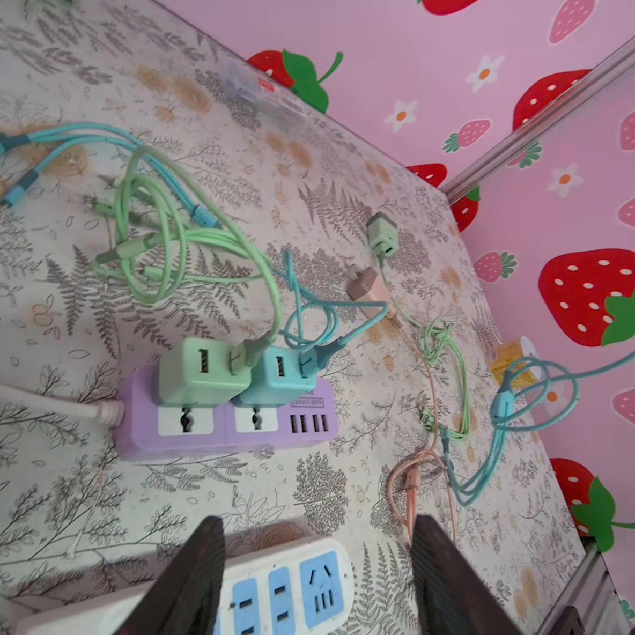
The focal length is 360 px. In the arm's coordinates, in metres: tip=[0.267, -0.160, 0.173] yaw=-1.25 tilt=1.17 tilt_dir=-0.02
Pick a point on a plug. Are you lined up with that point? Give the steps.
Plug: pixel (197, 381)
Going straight down, the gripper lands at: (131, 565)
Gap right in the picture ≈ -0.009 m, ignoring height (the point only appears right of the landing spot because of the viewpoint)
Gap up in the picture ≈ 0.072 m
Picture right, in the arm's axes = (cos(yaw), sin(yaw)) = (cos(-1.25), sin(-1.25)) = (0.315, -0.949)
Picture up, in the arm's axes = (-sin(yaw), cos(yaw)) = (0.949, 0.315)
Move = gap right * picture right + gap up * picture up = -0.009 * (0.315, -0.949) + 0.072 * (0.949, 0.315) = (0.065, 0.031) m
New position = tip + move = (0.267, -0.160) + (0.065, 0.031) = (0.332, -0.129) m
Length of the move = sqrt(0.065^2 + 0.031^2) = 0.072 m
Lined up (within 0.02 m)? 0.072 >= 0.02, so no
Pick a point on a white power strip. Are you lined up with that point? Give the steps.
White power strip: pixel (287, 586)
Going straight down, the gripper lands at: (131, 565)
Gap right in the picture ≈ 0.087 m
Gap up in the picture ≈ -0.010 m
Picture right, in the arm's axes = (cos(yaw), sin(yaw)) = (cos(-1.25), sin(-1.25)) = (0.315, -0.949)
Picture up, in the arm's axes = (-sin(yaw), cos(yaw)) = (0.949, 0.315)
Move = gap right * picture right + gap up * picture up = 0.087 * (0.315, -0.949) + (-0.010) * (0.949, 0.315) = (0.018, -0.086) m
New position = tip + move = (0.267, -0.160) + (0.018, -0.086) = (0.285, -0.246) m
Length of the move = sqrt(0.018^2 + (-0.086)^2) = 0.088 m
Lined up (within 0.02 m)? 0.088 >= 0.02, so no
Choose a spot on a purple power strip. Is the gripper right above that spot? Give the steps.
Purple power strip: pixel (308, 419)
Going straight down, the gripper lands at: (131, 565)
Gap right in the picture ≈ 0.098 m
Gap up in the picture ≈ 0.092 m
Picture right, in the arm's axes = (cos(yaw), sin(yaw)) = (cos(-1.25), sin(-1.25)) = (0.315, -0.949)
Picture up, in the arm's axes = (-sin(yaw), cos(yaw)) = (0.949, 0.315)
Move = gap right * picture right + gap up * picture up = 0.098 * (0.315, -0.949) + 0.092 * (0.949, 0.315) = (0.118, -0.064) m
New position = tip + move = (0.267, -0.160) + (0.118, -0.064) = (0.385, -0.224) m
Length of the move = sqrt(0.118^2 + (-0.064)^2) = 0.134 m
Lined up (within 0.02 m)? 0.134 >= 0.02, so no
